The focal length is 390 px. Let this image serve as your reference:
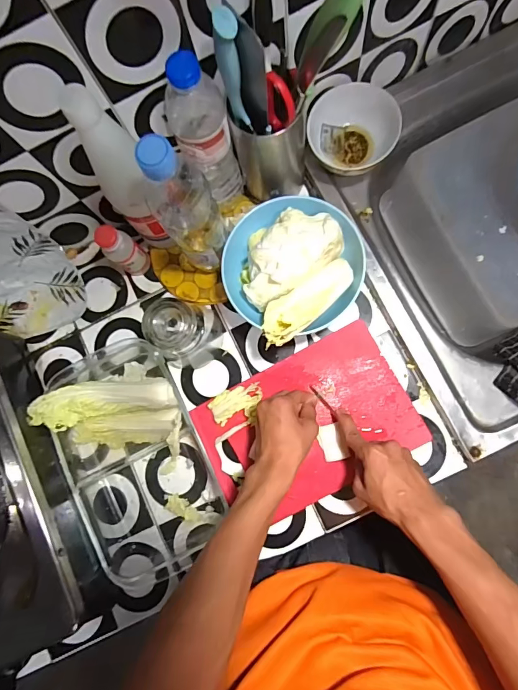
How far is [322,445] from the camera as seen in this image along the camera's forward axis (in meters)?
0.51

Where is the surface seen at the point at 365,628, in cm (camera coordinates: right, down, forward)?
(10.0, 26.5, 36.5)

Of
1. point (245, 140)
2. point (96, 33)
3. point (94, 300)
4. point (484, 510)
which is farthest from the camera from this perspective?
point (484, 510)

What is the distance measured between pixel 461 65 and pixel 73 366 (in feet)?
2.26

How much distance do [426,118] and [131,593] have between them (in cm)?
75.8

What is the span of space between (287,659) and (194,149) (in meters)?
0.51

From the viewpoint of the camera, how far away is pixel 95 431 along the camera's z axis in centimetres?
53.1

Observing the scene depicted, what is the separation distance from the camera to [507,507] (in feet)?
3.83

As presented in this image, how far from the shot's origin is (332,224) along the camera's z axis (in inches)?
18.43

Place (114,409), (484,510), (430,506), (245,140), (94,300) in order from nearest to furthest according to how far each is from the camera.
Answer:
(430,506) → (245,140) → (114,409) → (94,300) → (484,510)

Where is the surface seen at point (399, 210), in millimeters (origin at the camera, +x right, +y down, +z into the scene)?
(207, -200, 577)

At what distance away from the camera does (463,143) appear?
505 millimetres

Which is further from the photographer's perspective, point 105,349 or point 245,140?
point 105,349

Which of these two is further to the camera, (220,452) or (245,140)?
(220,452)

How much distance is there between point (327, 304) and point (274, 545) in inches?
12.41

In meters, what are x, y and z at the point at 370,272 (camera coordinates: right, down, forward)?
(0.151, -0.098, 0.528)

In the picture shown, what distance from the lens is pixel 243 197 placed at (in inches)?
22.21

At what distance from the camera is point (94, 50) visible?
1.135 ft

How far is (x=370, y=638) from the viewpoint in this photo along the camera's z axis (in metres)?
0.36

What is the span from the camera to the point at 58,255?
565mm

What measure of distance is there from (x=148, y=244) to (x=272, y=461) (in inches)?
14.16

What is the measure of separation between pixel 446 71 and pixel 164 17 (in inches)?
16.31

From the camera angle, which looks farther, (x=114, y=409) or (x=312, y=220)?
(x=114, y=409)
